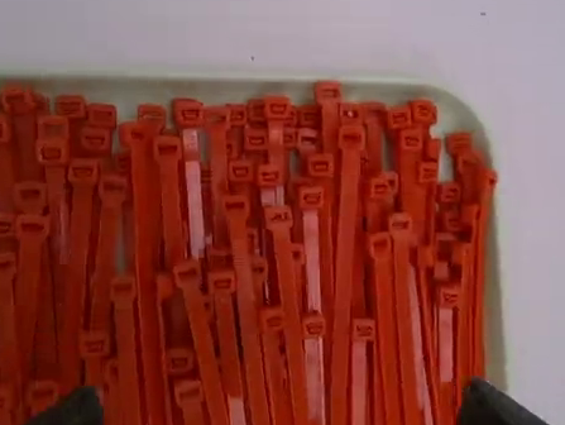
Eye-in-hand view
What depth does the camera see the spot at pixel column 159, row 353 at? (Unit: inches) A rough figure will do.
6
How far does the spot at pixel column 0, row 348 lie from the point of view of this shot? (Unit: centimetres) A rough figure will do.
15
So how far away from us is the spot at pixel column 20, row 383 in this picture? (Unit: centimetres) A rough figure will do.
15
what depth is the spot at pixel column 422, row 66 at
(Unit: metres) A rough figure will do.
0.21
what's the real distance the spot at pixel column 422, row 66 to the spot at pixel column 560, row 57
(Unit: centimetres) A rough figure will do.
7
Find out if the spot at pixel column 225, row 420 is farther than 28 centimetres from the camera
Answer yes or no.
No.
